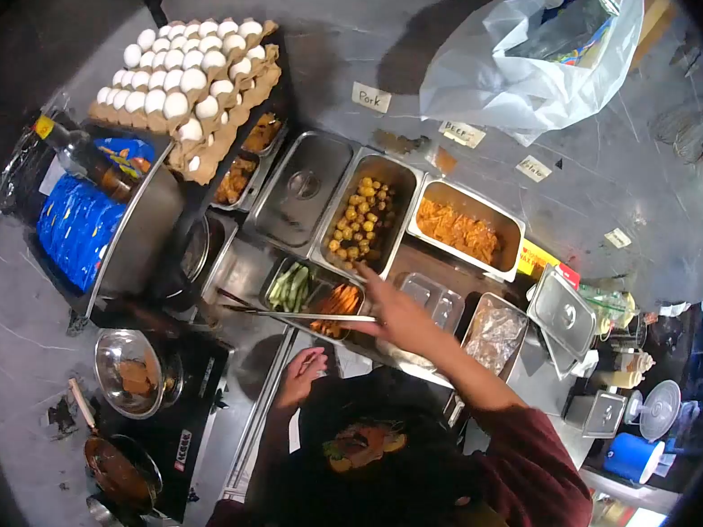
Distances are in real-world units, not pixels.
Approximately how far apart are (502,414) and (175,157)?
62.4 centimetres

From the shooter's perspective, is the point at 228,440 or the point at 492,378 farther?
the point at 228,440

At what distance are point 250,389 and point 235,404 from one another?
65 millimetres

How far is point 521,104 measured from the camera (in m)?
0.177

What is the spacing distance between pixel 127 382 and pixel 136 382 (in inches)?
1.13

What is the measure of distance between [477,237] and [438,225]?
12.5 centimetres

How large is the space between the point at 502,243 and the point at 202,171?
2.525 ft

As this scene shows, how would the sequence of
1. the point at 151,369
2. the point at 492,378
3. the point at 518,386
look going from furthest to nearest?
the point at 518,386 > the point at 151,369 > the point at 492,378

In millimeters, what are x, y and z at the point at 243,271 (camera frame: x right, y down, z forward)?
(-299, 24, 728)

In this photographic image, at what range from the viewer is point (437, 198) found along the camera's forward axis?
0.736 m

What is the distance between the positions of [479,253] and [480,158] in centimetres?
29.0

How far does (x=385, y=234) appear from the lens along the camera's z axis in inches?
28.31

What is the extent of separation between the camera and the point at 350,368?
4.696ft

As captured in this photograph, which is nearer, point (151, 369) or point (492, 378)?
point (492, 378)

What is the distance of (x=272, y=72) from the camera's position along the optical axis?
436mm

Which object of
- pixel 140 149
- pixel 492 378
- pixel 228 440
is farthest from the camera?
pixel 228 440

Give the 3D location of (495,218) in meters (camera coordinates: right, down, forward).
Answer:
(0.408, -0.123, 0.698)

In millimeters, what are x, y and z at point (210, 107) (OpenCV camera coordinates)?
(-206, -231, 321)

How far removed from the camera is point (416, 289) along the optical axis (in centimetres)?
68.8

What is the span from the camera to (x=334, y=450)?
32.6 centimetres

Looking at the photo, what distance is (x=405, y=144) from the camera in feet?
1.948

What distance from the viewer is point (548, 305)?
62.0 centimetres
